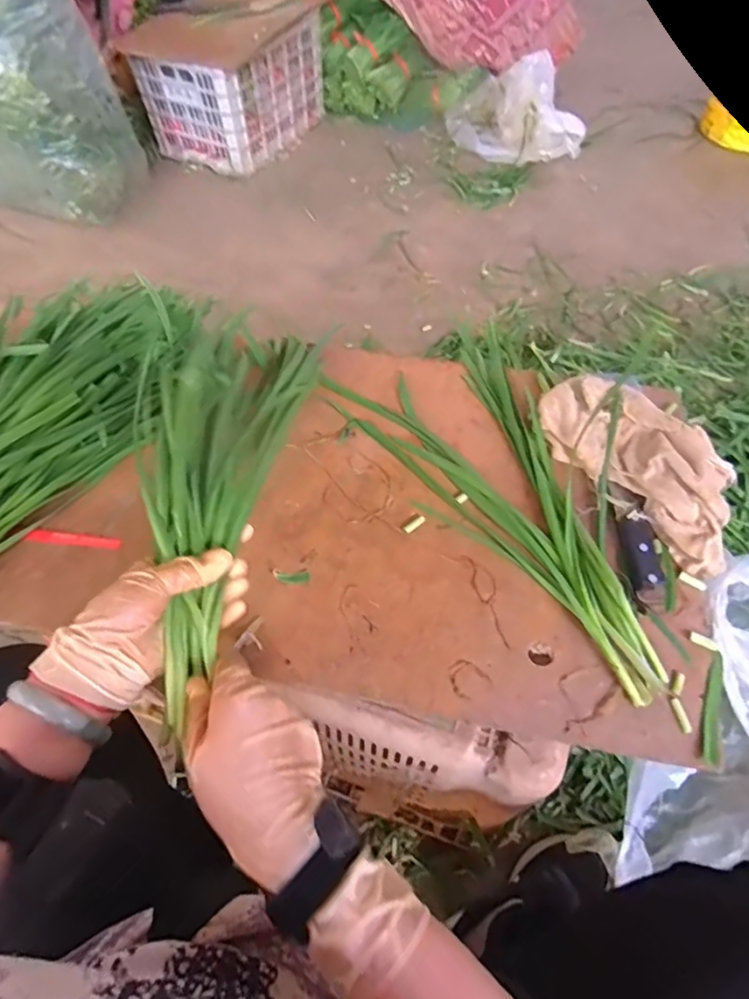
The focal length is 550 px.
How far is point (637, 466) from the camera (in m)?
0.529
